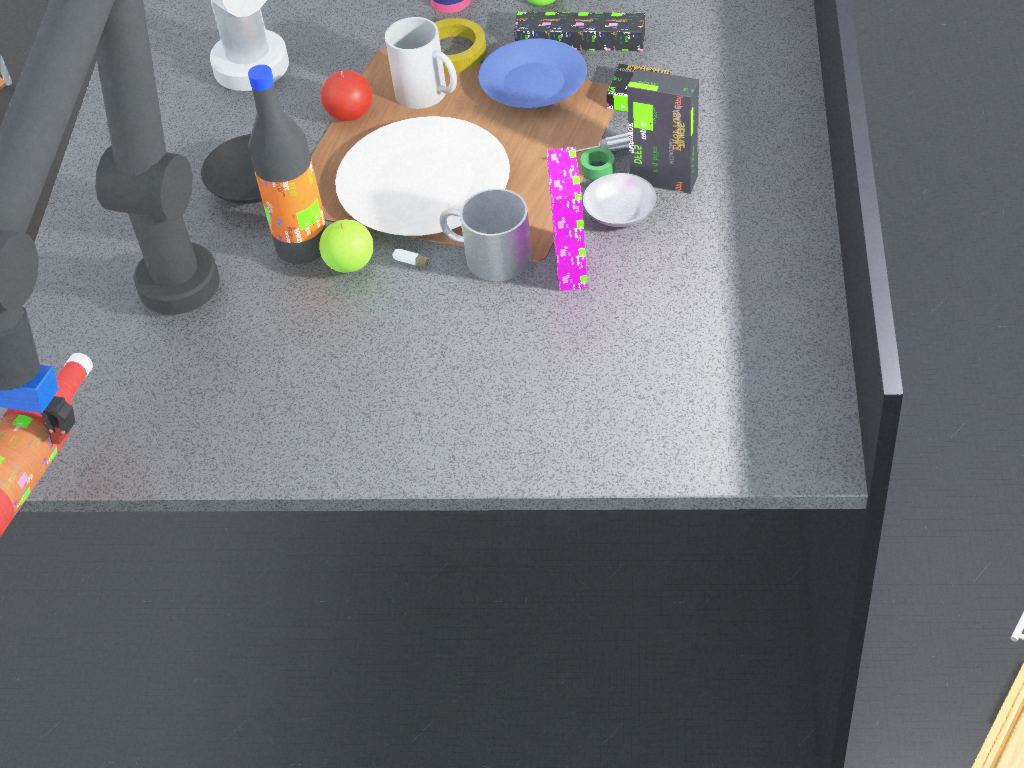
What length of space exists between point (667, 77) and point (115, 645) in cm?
143.0

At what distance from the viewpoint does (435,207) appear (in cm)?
227.1

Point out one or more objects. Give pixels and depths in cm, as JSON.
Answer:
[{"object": "plate", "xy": [419, 173], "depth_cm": 232.0}]

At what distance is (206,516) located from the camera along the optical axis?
3.021m

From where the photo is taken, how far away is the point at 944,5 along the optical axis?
382.2cm

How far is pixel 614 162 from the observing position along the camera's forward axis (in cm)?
229.1

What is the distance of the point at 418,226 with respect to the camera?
7.339 feet

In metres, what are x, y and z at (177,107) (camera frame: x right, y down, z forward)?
(-0.508, -0.420, 2.470)

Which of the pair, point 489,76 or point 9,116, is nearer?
point 9,116

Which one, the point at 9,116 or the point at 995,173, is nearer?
the point at 9,116

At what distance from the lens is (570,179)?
204.7 centimetres

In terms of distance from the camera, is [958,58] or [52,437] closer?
[52,437]

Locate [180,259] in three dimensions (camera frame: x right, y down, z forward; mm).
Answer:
(-437, -164, 2146)

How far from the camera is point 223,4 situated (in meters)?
2.349

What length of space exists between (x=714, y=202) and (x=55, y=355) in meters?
0.913

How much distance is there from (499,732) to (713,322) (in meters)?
0.921

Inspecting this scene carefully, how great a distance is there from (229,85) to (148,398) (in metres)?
0.611

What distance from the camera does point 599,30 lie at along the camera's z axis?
2.451 m
